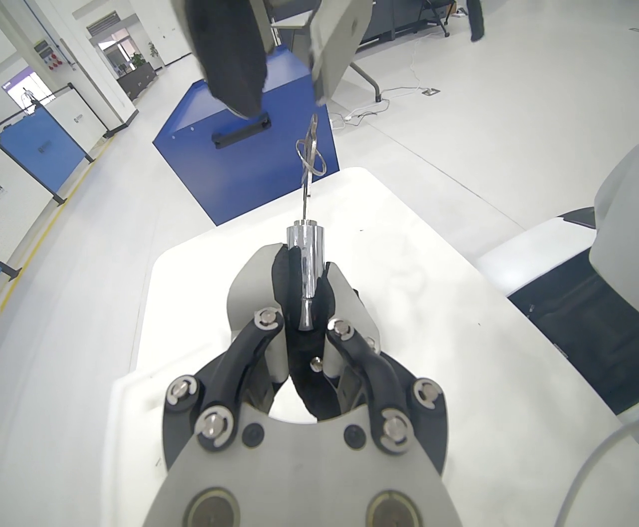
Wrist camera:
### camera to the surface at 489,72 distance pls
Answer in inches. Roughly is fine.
Around 80 in.

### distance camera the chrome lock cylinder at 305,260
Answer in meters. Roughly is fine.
0.12 m.

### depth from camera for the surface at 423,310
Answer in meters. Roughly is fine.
About 0.34 m.

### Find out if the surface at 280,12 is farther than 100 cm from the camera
Yes.

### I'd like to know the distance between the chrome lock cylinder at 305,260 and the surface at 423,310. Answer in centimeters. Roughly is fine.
About 29 cm apart.

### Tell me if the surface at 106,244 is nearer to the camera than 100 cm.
No.

